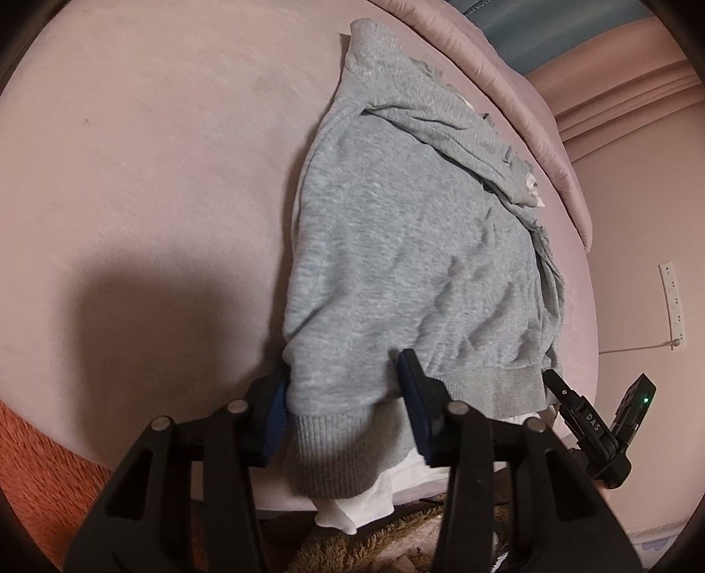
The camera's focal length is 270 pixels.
Compare the depth of pixel (232, 259) and pixel (270, 89); which is closer to the camera?

Pretty sure it's pixel (232, 259).

Distance between pixel (288, 494) and pixel (462, 217) please
Give it in centimeters.

Around 22.8 cm.

From where this photo was taken, how far away is pixel (469, 255)? Give it in centimeters.

The depth is 20.0 cm.

